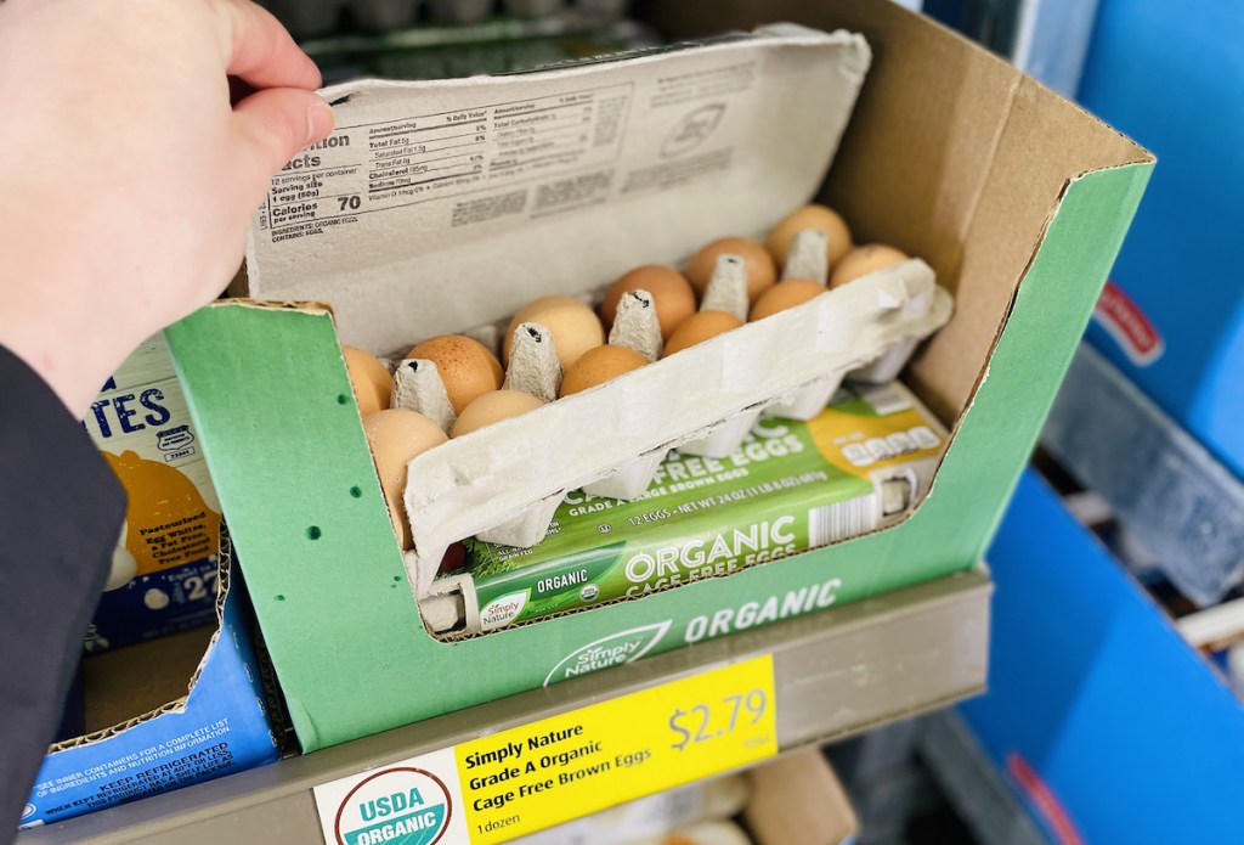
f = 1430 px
[request] Looking at this photo, what's the depth of the brown egg seen at <396, 455> in cm?
[reply] 52.1 centimetres
[request] For the log: distance between the brown egg seen at <396, 455> and the nutrition facts label seen at <450, 162> in cm?
[reply] 13.6 centimetres
[request] How far does the camera sit from the nutrition facts label seen at <450, 162> in cm?
[reply] 58.7 centimetres
